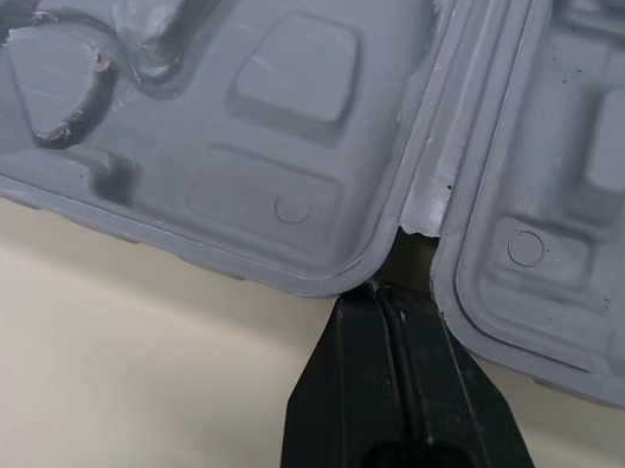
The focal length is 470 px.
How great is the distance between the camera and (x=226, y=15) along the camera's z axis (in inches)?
4.62

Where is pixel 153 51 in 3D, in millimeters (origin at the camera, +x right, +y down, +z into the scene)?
(-37, -42, 111)

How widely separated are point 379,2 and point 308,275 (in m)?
0.074

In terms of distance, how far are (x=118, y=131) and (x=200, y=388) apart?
0.062 m

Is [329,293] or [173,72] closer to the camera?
[329,293]

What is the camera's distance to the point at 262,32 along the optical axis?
115 mm

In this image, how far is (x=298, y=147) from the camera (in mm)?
105

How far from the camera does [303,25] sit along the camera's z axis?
0.114m

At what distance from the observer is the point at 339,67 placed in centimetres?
11.0

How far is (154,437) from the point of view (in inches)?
3.91

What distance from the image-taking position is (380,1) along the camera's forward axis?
11.5 centimetres

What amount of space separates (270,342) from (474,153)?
59mm

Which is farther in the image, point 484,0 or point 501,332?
point 484,0

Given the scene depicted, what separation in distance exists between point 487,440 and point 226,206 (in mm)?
69

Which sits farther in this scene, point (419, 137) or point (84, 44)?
point (84, 44)

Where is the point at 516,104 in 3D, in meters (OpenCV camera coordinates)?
(0.039, -0.025, 0.089)

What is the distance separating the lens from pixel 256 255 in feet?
0.300

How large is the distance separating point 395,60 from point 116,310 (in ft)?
0.287

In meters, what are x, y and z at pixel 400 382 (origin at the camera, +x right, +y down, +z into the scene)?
(0.012, 0.021, 0.064)

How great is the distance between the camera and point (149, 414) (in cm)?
10.1
